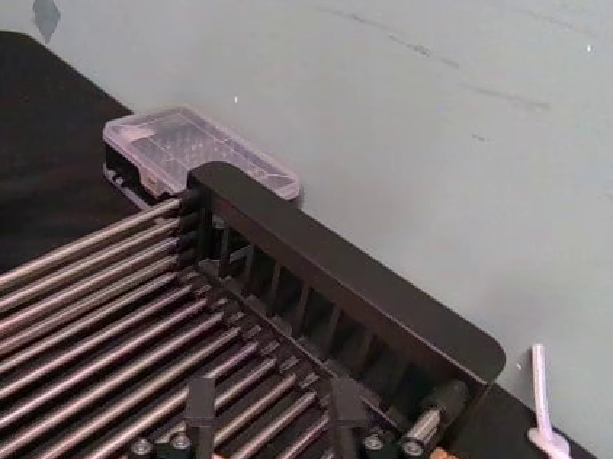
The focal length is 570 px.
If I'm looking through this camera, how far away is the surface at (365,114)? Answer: Approx. 0.400 meters.
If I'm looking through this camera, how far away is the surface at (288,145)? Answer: Approx. 0.464 meters.
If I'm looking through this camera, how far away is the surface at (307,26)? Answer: Approx. 0.410 meters.
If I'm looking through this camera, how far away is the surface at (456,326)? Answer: Approx. 0.294 meters.
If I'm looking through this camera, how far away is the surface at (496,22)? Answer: Approx. 0.317 meters.
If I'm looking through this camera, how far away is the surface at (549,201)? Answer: Approx. 0.331 meters.
